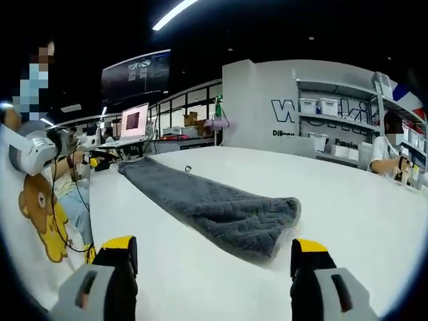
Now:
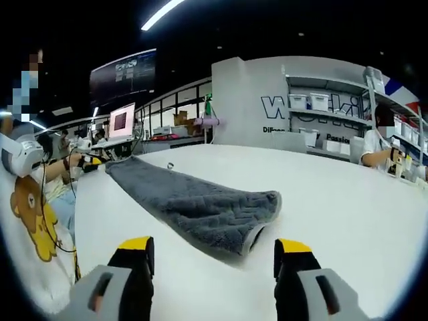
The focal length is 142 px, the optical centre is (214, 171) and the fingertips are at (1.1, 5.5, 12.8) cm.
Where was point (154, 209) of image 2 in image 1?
[179, 213]
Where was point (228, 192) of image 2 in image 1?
[251, 198]
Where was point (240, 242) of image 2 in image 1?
[271, 245]
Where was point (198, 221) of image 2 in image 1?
[227, 226]
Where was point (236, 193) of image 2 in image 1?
[258, 199]
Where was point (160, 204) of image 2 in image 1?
[188, 209]
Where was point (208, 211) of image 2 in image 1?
[235, 216]
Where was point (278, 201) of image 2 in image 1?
[298, 207]
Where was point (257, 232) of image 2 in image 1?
[284, 236]
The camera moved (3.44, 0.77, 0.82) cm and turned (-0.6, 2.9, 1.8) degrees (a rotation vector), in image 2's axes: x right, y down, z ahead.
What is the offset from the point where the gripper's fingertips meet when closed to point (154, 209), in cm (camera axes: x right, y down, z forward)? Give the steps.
In image 1: (179, 213)
Lens distortion: too large to triangulate
Estimated depth ≈ 22.6 cm
Right of the camera ≈ -10.5 cm
Down from the camera ≈ 6.7 cm
From the fingertips = (right, down, depth) - fingertips = (-10.5, 6.7, 22.6) - (1.1, 5.5, 12.8) = (-11.6, 1.2, 9.8) cm
Would closing now pinch that exact spot? no
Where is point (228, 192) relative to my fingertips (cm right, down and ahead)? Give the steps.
In image 1: (251, 198)
Lens distortion: too large to triangulate
Estimated depth ≈ 28.1 cm
Right of the camera ≈ 2.7 cm
Down from the camera ≈ 4.3 cm
From the fingertips = (right, down, depth) - fingertips = (2.7, 4.3, 28.1) - (1.1, 5.5, 12.8) = (1.6, -1.2, 15.3) cm
Would closing now pinch that exact spot? no
